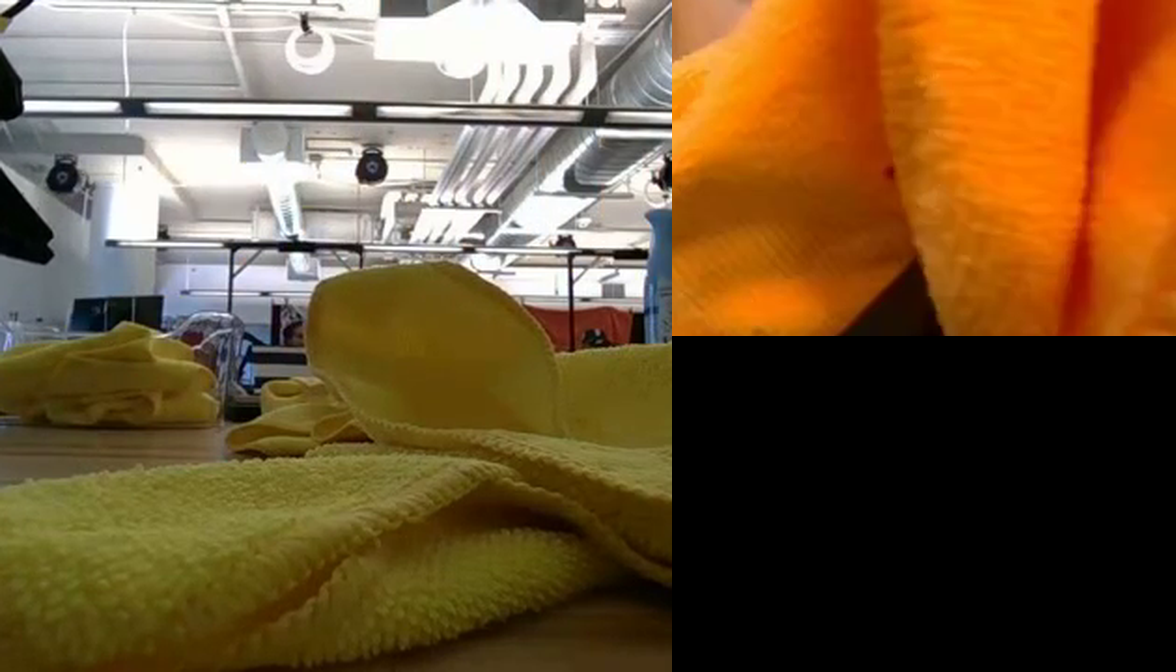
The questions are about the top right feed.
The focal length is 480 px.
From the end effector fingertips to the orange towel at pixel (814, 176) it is 0.042 m.
